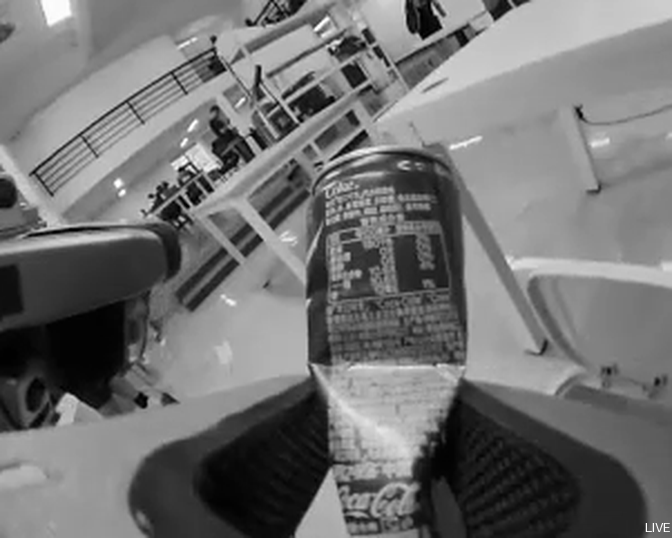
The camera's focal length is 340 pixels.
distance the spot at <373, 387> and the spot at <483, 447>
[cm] Approx. 3.2 centimeters
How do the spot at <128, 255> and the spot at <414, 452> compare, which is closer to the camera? The spot at <414, 452>
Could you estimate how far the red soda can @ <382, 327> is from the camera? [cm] Approx. 9.1 centimeters
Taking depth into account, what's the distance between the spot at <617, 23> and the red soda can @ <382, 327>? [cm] Approx. 42.0 centimeters
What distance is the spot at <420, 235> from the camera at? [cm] Approx. 9.2 centimeters
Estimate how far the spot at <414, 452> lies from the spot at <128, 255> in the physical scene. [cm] Approx. 11.2 centimeters
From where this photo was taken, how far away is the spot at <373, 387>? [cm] Approx. 9.2 centimeters
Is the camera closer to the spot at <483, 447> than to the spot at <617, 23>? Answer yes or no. Yes
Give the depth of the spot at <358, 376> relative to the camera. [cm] Approx. 9.3 centimeters
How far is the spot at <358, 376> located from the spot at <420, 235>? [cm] Approx. 4.3 centimeters
